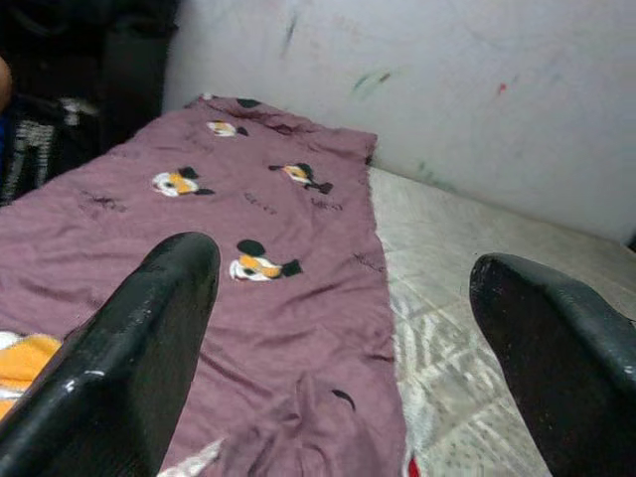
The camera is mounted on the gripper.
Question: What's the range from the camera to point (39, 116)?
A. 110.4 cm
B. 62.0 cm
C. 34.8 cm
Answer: A

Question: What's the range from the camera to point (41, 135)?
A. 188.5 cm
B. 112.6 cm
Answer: B

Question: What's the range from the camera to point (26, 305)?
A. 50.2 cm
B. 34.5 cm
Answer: A

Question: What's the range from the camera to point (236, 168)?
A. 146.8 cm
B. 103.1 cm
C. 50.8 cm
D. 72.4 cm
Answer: B

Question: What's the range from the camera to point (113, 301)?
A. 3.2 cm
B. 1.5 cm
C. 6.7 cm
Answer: C

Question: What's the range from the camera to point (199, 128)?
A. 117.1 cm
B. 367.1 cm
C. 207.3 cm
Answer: A

